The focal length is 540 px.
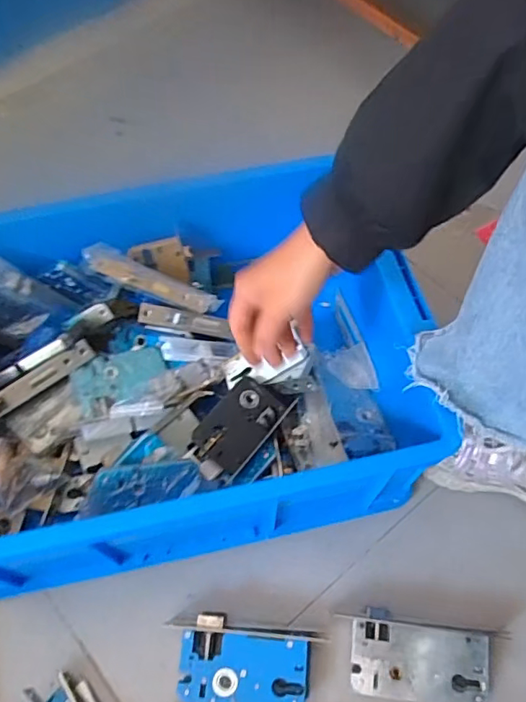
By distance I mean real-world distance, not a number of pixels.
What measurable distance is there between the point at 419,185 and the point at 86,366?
38.7cm

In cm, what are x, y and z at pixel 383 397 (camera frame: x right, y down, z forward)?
(12.8, 5.2, 57.6)

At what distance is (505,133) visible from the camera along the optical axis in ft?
0.990

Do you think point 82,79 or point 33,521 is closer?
point 33,521

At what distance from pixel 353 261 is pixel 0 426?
41.5 centimetres

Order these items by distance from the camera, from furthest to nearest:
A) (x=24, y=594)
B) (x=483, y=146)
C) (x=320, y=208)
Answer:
(x=24, y=594) → (x=320, y=208) → (x=483, y=146)

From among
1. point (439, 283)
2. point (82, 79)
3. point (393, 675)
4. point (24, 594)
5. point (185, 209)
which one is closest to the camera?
point (393, 675)

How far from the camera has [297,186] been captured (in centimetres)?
60.7

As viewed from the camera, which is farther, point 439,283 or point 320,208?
point 439,283

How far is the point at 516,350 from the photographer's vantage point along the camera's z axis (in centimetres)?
38.3

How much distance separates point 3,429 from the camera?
56.3 cm

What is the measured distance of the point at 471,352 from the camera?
1.302 feet

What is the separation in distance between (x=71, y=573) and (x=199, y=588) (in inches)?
5.19

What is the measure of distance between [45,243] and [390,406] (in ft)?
1.331

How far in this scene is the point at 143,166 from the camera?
37.25 inches

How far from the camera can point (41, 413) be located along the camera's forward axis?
1.863 ft

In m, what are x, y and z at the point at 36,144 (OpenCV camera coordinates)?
(-0.357, -0.318, 0.889)

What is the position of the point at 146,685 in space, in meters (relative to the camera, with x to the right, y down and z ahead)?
(-0.114, 0.326, 0.488)

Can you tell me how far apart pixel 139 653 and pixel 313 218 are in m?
0.440

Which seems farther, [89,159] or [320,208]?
[89,159]

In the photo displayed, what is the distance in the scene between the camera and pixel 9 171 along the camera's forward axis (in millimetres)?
898

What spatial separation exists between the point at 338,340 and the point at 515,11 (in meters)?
0.442

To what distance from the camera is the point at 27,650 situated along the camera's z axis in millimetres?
500
